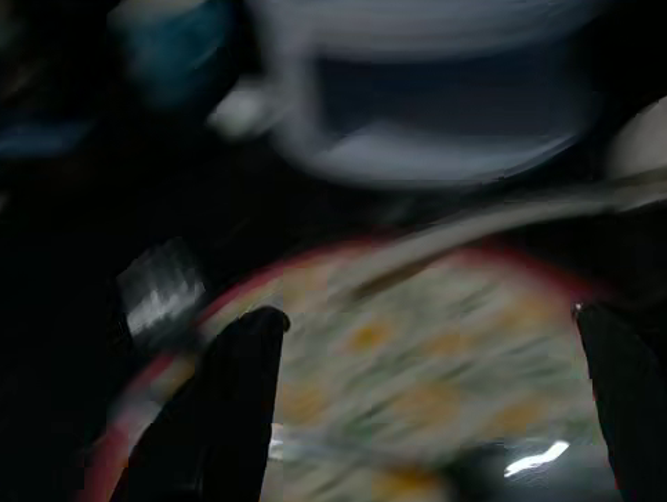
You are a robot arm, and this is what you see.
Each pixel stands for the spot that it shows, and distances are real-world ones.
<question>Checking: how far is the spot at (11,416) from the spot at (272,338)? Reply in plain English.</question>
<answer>Going straight from the spot at (11,416) to the spot at (272,338) covers 228 mm.</answer>
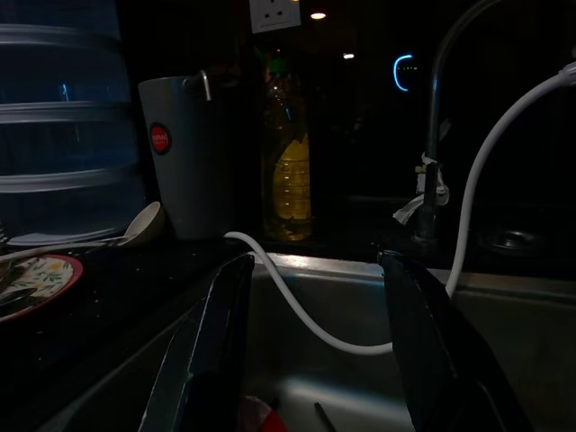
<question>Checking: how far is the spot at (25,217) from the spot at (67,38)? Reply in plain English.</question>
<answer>Going straight from the spot at (25,217) to the spot at (67,38) covers 272 mm.</answer>
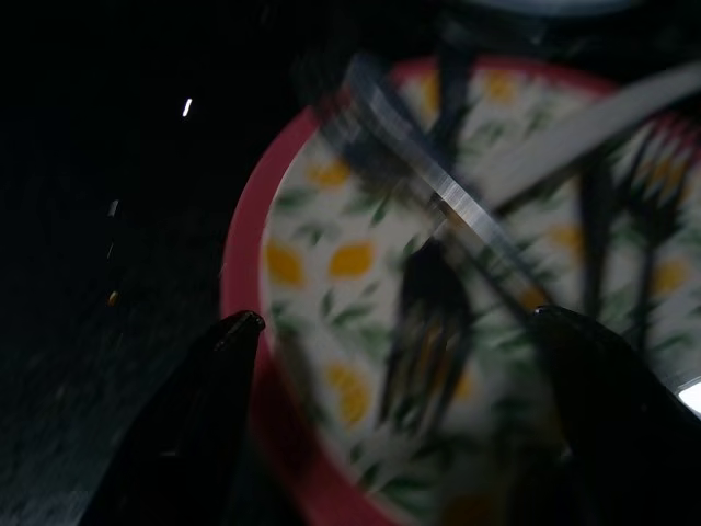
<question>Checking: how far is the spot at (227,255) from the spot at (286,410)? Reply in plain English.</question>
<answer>Going straight from the spot at (227,255) to the spot at (286,410) covers 53 mm.</answer>
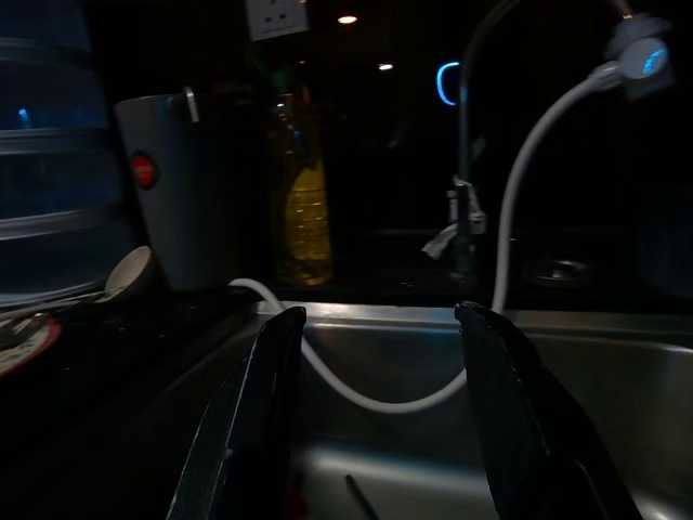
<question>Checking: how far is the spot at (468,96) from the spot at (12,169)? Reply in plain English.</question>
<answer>Going straight from the spot at (468,96) to the spot at (12,169) covers 543 mm.</answer>
